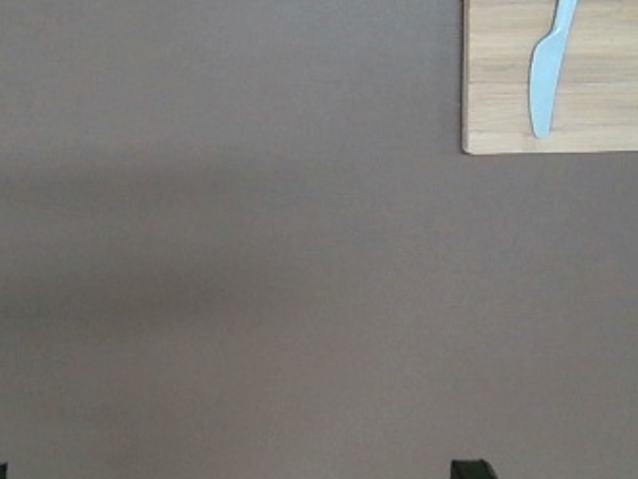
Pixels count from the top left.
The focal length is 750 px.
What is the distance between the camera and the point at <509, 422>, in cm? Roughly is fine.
Roughly 65 cm from the viewpoint.

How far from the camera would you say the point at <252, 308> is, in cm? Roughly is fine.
About 62 cm.

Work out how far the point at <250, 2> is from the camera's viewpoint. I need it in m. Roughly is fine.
Depth: 0.57 m.

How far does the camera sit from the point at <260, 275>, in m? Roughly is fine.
I'd estimate 0.61 m.

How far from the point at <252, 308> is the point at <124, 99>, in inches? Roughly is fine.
They're about 8 in apart.

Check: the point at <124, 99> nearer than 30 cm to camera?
No.

